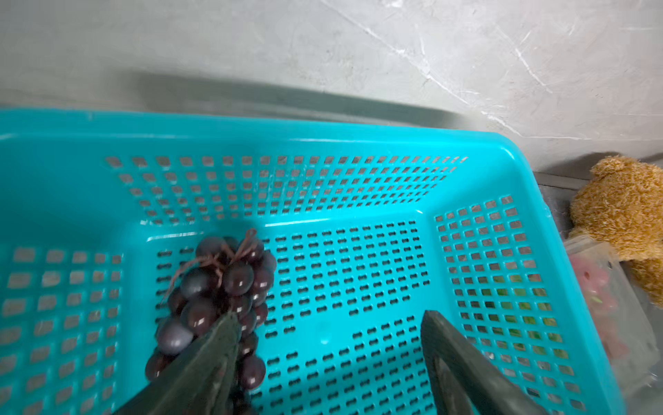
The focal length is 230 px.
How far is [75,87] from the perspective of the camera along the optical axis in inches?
7.29

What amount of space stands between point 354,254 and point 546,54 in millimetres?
232

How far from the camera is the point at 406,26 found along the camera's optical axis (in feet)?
0.549

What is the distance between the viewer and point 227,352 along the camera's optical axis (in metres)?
0.087

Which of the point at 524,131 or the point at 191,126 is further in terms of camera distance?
the point at 524,131

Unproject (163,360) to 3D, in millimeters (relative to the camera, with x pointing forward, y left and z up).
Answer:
(136, 98, -89)

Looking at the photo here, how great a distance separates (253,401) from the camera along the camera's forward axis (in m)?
0.171

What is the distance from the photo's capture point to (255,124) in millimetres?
129

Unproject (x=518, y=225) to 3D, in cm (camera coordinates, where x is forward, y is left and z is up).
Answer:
(20.1, -16.3, -2.2)

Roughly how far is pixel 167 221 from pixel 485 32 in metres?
0.275

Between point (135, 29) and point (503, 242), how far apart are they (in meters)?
0.327

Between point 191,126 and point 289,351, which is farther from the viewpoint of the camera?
point 289,351

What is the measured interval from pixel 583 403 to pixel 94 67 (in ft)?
1.390

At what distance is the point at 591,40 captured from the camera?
0.607 ft

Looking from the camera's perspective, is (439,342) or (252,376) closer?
(439,342)

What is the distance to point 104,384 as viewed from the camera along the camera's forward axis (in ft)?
0.458

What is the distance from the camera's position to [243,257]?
154mm

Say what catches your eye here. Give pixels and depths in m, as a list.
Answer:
- teal basket (250, 125): 0.128 m
